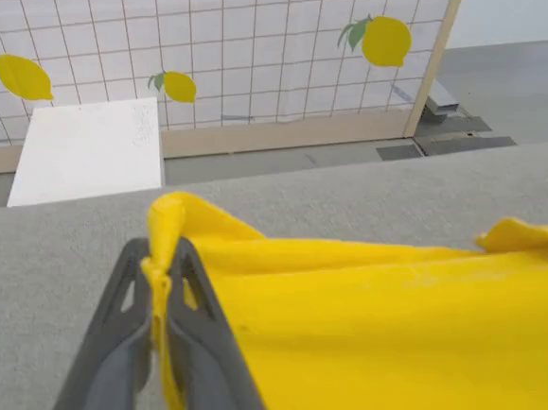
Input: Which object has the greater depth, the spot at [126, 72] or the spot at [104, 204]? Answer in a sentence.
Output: The spot at [126, 72], it's more distant.
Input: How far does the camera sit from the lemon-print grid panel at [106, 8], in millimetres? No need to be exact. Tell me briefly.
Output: About 649 millimeters from the camera.
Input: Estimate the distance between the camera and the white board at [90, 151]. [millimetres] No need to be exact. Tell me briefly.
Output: Maybe 663 millimeters.
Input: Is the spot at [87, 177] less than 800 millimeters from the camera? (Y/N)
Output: Y
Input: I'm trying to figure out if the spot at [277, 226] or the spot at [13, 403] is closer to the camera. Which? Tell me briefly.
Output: The spot at [13, 403].
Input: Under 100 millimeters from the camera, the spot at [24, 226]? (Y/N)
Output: N
